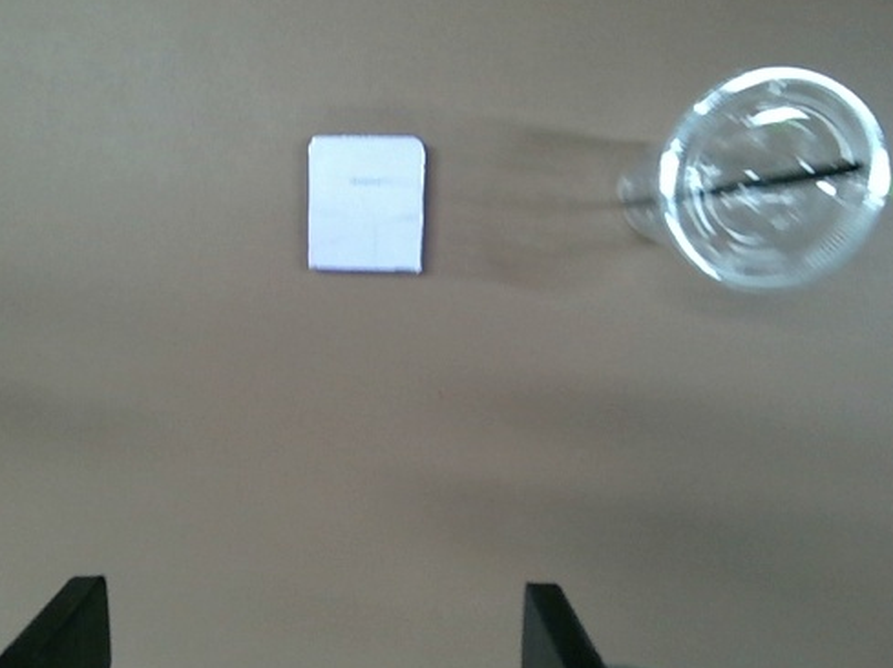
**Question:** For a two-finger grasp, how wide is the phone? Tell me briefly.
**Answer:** In reality, the phone is 7.7 cm wide.

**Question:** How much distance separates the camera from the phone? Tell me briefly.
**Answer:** The phone is at a depth of 45.8 cm.

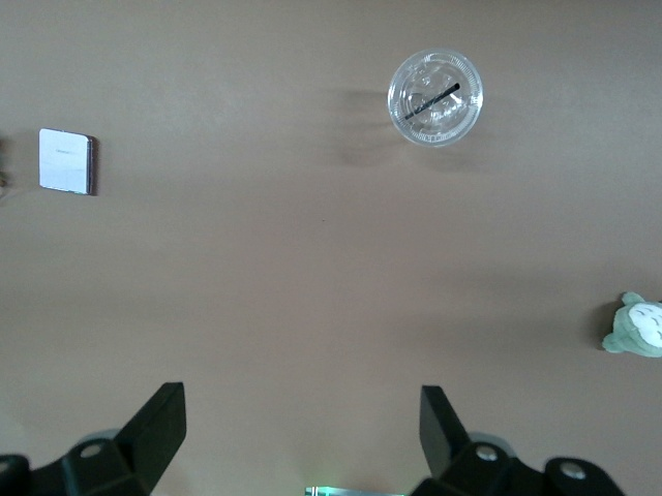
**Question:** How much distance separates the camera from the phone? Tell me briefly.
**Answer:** The phone is at a depth of 57.9 cm.

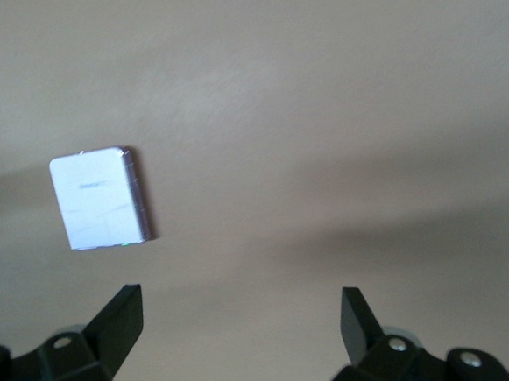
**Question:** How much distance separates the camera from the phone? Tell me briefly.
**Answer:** The phone is at a depth of 29.3 cm.

